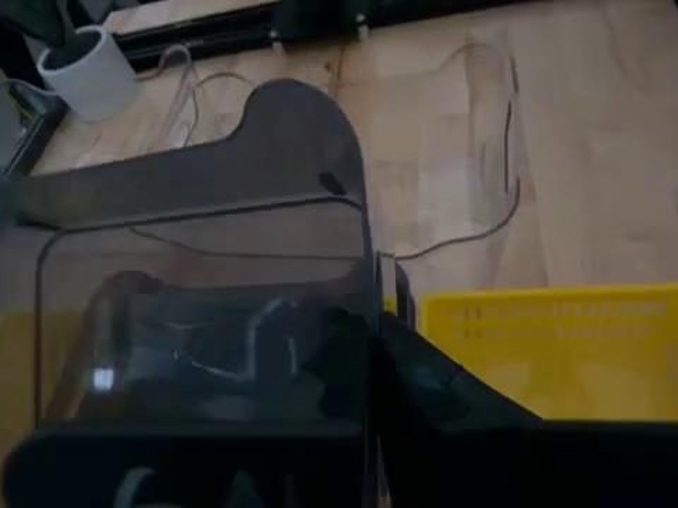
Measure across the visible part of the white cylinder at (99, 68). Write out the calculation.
Real span ≈ 9.5 cm
Opposite edges: (59, 95), (122, 54)
Apparent span = √((122 - 59)² + (95 - 54)²) = 75 px
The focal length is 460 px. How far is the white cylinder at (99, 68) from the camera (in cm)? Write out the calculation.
Depth = focal length · real span / apparent span = 460 · 9.5 / 75 = 58.3 cm
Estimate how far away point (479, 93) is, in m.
0.450
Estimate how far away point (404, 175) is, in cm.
41.0
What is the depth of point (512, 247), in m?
0.345
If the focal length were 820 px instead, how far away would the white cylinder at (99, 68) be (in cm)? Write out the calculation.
Depth = focal length · real span / apparent span = 820 · 9.5 / 75 = 103.9 cm
